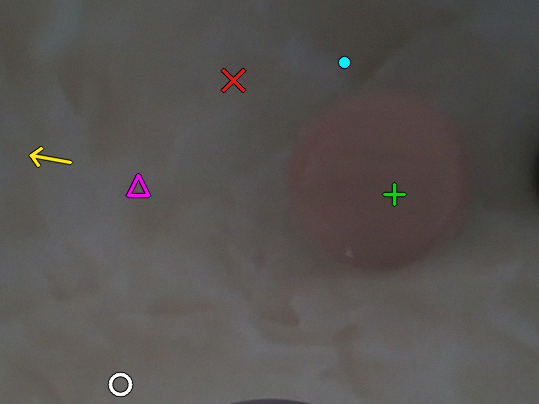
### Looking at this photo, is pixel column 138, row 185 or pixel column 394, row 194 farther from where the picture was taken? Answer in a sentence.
For pixel column 138, row 185 versus pixel column 394, row 194, the deeper object is pixel column 138, row 185.

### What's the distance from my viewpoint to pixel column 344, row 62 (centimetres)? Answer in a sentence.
From the lens, pixel column 344, row 62 is about 17.3 centimetres away.

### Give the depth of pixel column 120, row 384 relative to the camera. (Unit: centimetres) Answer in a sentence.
The distance from the camera to pixel column 120, row 384 is 18.6 centimetres.

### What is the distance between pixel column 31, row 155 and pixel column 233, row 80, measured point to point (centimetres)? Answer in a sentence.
The distance from pixel column 31, row 155 to pixel column 233, row 80 is 7.7 centimetres.

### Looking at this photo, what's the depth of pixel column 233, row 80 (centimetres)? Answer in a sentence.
The range from the camera to pixel column 233, row 80 is 18.2 centimetres.

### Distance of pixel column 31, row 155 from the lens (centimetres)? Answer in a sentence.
Pixel column 31, row 155 lies at roughly 19.9 centimetres from the camera.

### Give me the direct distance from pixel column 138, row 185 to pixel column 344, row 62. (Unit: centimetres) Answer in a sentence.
Between pixel column 138, row 185 and pixel column 344, row 62, the distance is 7.6 centimetres.

